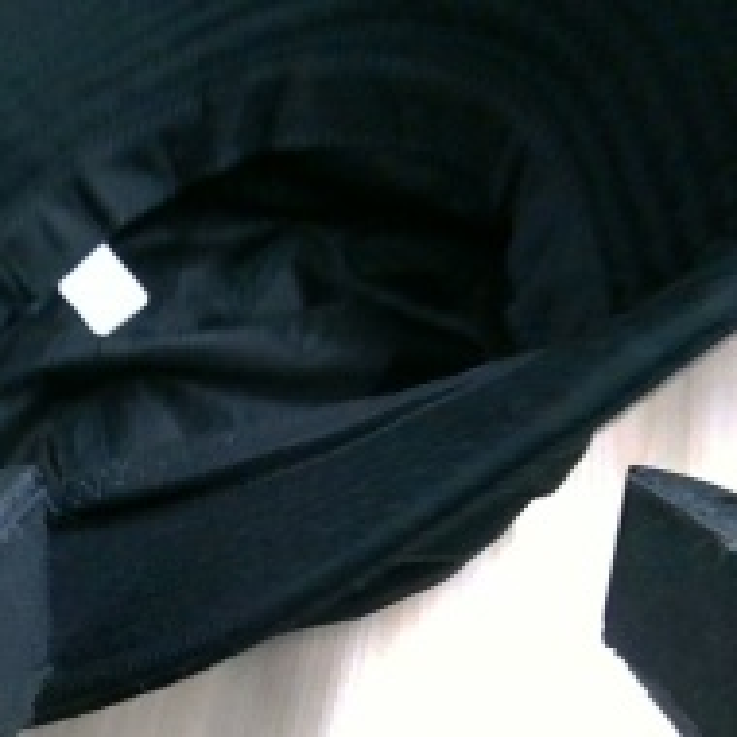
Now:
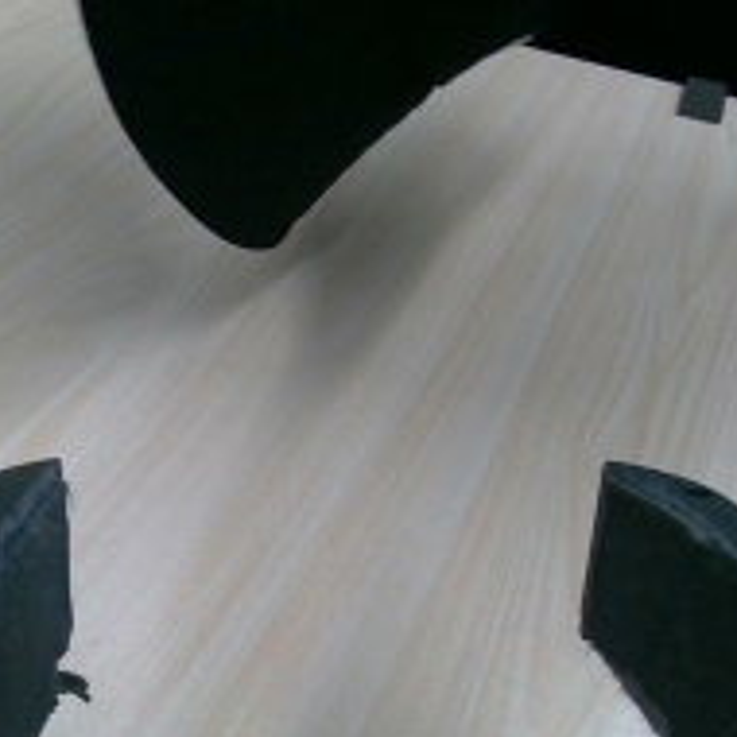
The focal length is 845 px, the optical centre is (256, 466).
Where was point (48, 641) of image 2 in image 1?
on the gripper
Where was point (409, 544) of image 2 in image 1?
out of view
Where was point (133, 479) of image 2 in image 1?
out of view
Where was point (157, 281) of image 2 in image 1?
out of view
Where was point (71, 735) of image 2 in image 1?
out of view
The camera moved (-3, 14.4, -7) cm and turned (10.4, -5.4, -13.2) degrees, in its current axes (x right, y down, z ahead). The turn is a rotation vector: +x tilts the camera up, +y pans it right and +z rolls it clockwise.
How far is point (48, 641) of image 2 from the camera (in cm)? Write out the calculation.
In image 1: it moves with the camera, so can't triangulate
Depth ≈ 9.4 cm
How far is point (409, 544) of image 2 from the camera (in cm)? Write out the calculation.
In image 1: out of view, so can't triangulate
Depth ≈ 22.4 cm
